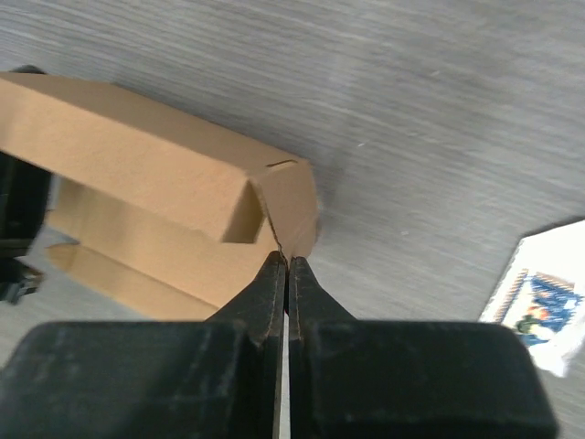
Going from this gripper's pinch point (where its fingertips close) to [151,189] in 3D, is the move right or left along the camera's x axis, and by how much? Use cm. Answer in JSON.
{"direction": "left", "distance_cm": 4.9}

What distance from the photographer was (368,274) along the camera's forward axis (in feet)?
0.671

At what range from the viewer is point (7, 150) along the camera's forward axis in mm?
141

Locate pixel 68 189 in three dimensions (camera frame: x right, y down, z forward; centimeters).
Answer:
(-15.0, -1.9, 23.6)

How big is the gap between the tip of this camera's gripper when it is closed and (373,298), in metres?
0.081

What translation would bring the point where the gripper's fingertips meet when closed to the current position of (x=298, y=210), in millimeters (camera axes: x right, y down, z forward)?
(5, -22, 13)

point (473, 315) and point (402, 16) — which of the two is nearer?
point (402, 16)

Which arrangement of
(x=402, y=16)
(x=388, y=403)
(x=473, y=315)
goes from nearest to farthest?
(x=388, y=403) < (x=402, y=16) < (x=473, y=315)

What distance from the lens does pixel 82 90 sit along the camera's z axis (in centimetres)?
16.4

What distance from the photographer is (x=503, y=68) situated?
0.545 ft

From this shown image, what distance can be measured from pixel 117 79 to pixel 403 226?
0.187 meters

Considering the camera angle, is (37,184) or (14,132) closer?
(14,132)

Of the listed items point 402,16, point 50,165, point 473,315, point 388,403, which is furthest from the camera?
point 473,315

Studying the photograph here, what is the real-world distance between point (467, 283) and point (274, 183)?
0.413 ft

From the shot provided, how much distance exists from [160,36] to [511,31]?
0.588 ft

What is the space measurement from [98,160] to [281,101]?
3.89 inches

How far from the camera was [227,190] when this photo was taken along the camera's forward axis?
12.3cm

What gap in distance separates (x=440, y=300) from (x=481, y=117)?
0.099m

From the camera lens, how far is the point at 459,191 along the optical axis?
0.183 meters

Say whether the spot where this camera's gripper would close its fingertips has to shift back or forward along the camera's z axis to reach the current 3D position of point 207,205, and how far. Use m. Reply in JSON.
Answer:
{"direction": "back", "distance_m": 0.025}

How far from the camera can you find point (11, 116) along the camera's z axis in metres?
0.140

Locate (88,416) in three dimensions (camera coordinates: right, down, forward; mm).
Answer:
(-17, 16, 29)

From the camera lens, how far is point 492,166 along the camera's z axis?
0.177 meters

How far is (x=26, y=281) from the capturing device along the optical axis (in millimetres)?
168

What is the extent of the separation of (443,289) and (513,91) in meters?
0.106

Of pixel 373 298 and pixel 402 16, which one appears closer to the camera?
pixel 402 16

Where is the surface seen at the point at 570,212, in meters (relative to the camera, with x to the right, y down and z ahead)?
(0.136, -0.003, 0.174)
